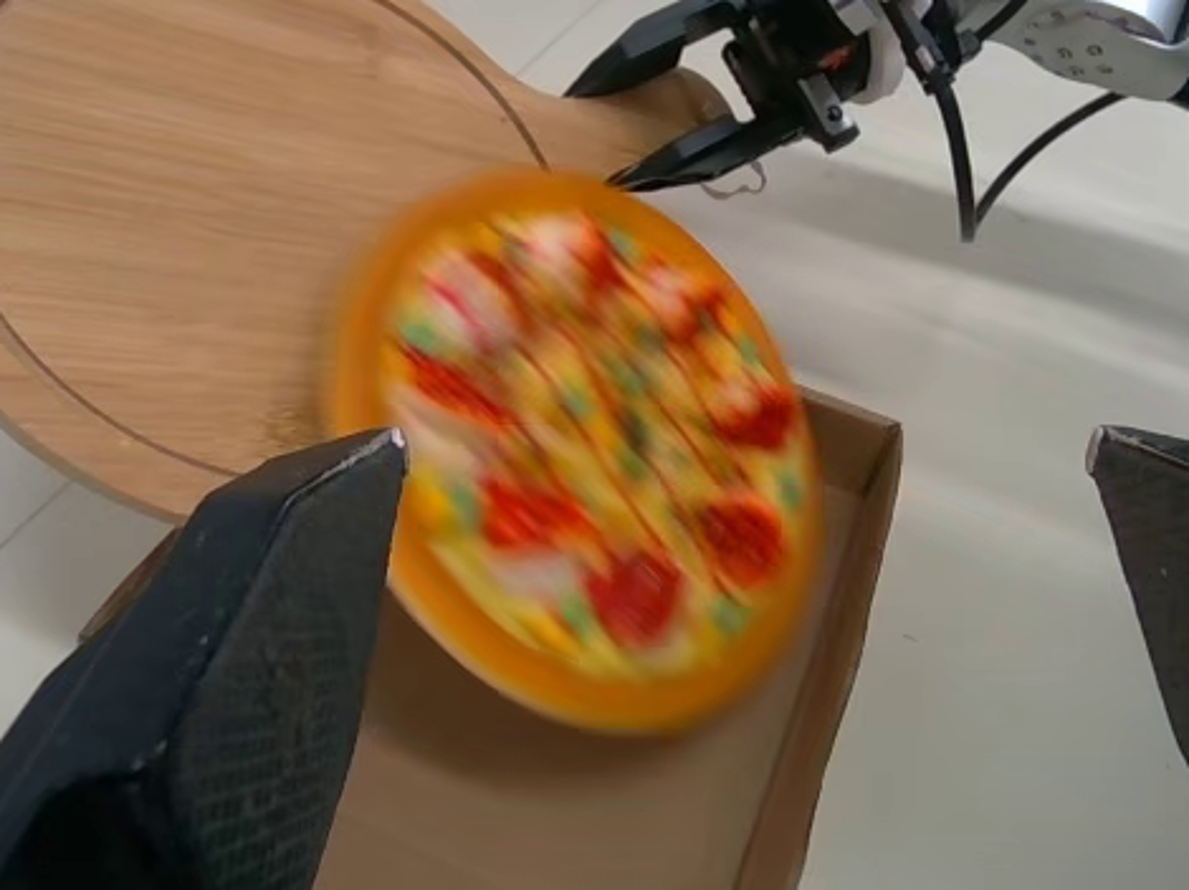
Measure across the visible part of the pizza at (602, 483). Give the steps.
True span ≈ 14.4 cm
Edge pixels: (570, 208), (626, 677)
Span in the image = sqrt((626 - 570)^2 + (677 - 208)^2) = 472 px
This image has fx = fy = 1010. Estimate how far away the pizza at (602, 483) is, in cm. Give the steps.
Distance from the camera = focal length * true span / span in the image = 1010 * 14.4 / 472 = 30.8 cm
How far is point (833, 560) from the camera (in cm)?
35.6
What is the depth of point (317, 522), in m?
0.078
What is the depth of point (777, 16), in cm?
35.0
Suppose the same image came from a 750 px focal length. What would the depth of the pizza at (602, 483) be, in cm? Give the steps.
Distance from the camera = focal length * true span / span in the image = 750 * 14.4 / 472 = 22.9 cm
